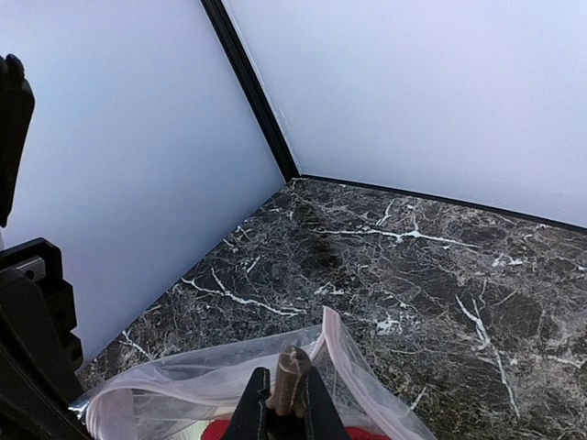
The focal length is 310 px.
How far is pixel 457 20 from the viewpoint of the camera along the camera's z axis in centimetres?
30.7

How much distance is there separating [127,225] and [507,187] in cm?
66.1

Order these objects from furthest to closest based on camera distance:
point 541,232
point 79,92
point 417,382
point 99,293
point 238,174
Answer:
point 238,174, point 99,293, point 79,92, point 541,232, point 417,382

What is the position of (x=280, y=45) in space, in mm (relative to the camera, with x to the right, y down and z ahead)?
(-9, -340, 546)

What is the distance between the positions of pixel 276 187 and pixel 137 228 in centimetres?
35.7

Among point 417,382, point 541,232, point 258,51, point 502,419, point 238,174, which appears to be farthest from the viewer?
point 238,174

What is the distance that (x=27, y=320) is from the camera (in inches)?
3.06

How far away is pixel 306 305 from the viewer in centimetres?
42.7

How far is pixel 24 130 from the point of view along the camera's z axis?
0.066 metres

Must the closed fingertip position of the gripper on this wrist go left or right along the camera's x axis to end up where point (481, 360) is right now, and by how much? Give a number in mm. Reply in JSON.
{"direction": "right", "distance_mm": 208}

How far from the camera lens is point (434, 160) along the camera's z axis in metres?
0.480

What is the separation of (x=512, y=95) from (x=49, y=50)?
0.720m

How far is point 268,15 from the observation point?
1.672ft

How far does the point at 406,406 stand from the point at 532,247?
26.9cm

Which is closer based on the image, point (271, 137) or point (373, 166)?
point (373, 166)

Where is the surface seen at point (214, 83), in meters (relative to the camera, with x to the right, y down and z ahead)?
(-0.151, -0.291, 0.616)

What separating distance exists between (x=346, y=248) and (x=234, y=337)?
0.217 meters

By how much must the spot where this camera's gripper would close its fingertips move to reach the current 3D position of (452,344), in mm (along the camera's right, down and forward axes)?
(185, 85, 202)

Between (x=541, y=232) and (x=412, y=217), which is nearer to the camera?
(x=541, y=232)

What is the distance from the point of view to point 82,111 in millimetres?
450

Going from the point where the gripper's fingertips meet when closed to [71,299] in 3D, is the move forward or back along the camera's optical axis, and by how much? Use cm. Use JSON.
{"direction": "forward", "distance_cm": 3.4}

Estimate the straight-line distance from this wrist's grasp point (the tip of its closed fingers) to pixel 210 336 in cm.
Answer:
39.0

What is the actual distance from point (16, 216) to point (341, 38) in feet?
2.047

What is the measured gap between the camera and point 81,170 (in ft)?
1.541

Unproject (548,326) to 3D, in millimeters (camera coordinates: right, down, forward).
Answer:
(292, 118, 250)

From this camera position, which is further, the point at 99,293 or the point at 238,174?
the point at 238,174

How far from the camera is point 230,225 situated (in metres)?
0.708
